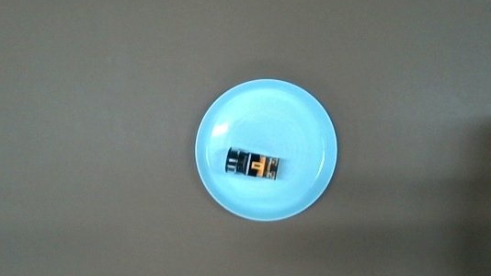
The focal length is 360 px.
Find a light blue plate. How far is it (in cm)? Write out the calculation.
Pixel: (264, 117)
Opposite edges: (216, 100), (316, 200)
Span in the image = sqrt((316 - 216)^2 + (200 - 100)^2) = 141 px
True span ≈ 18.6 cm
Depth = focal length * true span / span in the image = 360 * 18.6 / 141 = 47.5 cm
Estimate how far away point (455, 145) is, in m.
0.472
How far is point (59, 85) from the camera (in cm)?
49.6
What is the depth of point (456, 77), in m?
0.467
